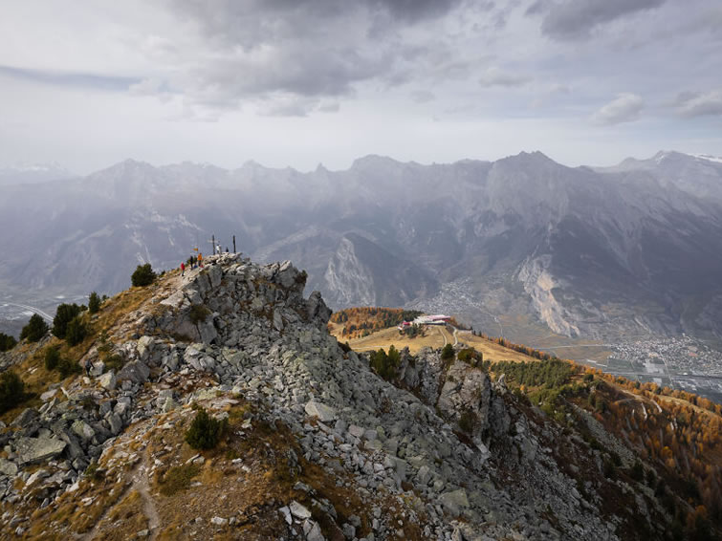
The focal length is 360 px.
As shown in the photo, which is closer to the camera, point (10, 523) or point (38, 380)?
point (10, 523)

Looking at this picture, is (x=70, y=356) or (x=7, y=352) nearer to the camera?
(x=70, y=356)

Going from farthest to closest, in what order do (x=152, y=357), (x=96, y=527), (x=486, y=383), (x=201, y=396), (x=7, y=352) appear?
(x=486, y=383), (x=7, y=352), (x=152, y=357), (x=201, y=396), (x=96, y=527)

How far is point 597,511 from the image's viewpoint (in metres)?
60.2

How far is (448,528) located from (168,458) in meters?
19.6

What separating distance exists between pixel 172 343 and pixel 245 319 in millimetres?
9382

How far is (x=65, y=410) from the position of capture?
27645 millimetres

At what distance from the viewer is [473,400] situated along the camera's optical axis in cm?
6060

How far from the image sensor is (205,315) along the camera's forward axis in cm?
4193

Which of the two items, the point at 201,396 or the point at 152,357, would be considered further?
the point at 152,357

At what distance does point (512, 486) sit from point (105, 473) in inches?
1881

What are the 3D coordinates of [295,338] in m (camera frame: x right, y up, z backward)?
(-8.08, -8.60, -44.97)

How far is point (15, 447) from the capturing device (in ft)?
82.7

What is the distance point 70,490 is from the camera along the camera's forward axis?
73.1 ft

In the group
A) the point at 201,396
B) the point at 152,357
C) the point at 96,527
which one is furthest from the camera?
the point at 152,357

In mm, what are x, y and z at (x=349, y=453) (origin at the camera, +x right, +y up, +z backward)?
(-908, -14561, -28548)

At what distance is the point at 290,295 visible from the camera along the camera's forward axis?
53.4m

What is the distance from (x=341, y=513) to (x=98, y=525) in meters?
13.3

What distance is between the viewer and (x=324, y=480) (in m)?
24.2

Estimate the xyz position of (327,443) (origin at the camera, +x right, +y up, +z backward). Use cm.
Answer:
(-263, -1371, -2838)

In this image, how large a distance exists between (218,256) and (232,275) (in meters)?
9.64

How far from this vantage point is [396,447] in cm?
3173

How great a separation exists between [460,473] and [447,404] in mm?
26301
